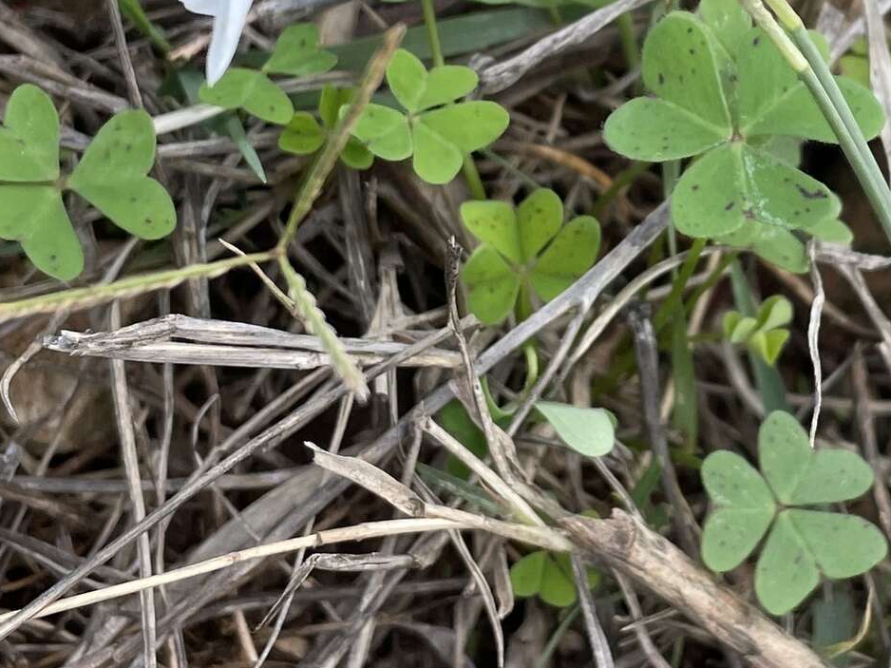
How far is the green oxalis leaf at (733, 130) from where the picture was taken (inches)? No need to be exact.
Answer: 5 in
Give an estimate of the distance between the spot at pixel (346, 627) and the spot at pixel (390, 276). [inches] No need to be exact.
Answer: 1 in
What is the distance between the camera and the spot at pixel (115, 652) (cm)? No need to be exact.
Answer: 13 cm
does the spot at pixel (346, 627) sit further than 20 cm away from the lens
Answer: nope
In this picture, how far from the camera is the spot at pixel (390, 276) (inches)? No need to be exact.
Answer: 6 in
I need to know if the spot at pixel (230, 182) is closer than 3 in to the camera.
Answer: nope
